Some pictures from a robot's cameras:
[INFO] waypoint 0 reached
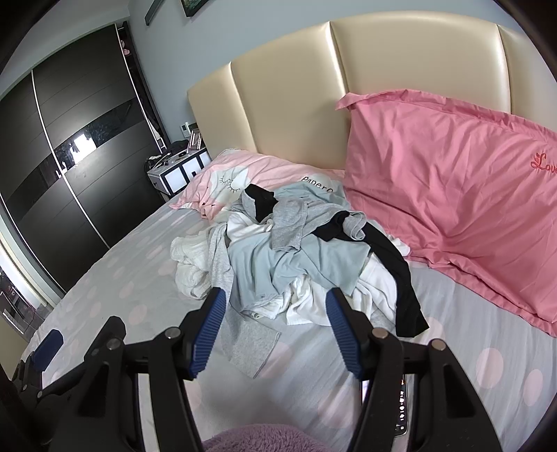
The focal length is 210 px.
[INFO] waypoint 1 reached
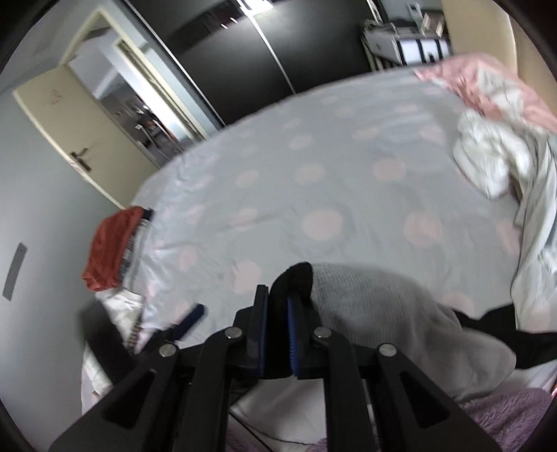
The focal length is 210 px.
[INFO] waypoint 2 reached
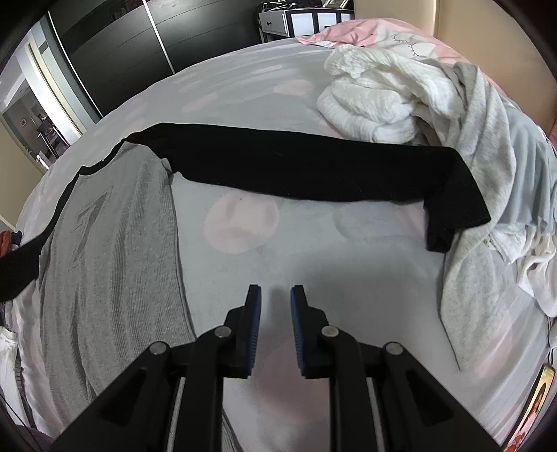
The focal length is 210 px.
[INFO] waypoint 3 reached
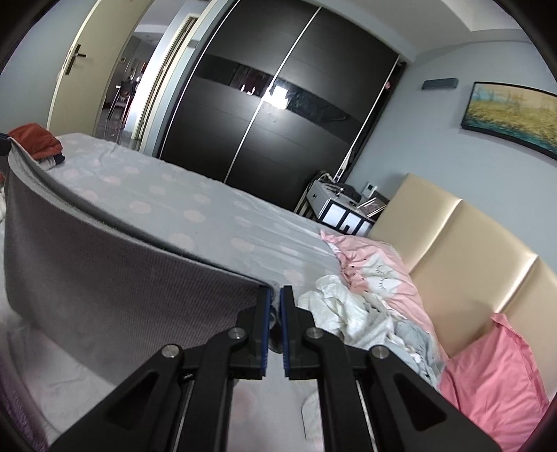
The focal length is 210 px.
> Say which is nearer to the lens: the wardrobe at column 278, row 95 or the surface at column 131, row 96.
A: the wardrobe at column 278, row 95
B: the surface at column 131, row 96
A: the wardrobe at column 278, row 95
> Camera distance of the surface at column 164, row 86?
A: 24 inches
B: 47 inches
B: 47 inches
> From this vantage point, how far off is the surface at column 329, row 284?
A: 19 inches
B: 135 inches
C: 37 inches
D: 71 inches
A: 19 inches
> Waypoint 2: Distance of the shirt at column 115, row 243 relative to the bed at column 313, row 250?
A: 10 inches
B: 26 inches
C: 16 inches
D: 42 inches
A: 10 inches
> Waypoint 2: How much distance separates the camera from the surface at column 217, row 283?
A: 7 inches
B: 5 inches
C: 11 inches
A: 7 inches
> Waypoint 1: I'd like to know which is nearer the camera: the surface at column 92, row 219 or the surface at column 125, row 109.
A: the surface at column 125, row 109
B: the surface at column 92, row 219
B: the surface at column 92, row 219
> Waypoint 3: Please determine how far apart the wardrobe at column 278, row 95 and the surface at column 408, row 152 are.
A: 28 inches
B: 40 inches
B: 40 inches
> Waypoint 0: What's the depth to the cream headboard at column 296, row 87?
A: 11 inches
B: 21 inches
B: 21 inches
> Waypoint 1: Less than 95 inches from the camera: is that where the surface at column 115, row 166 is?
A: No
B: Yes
B: Yes
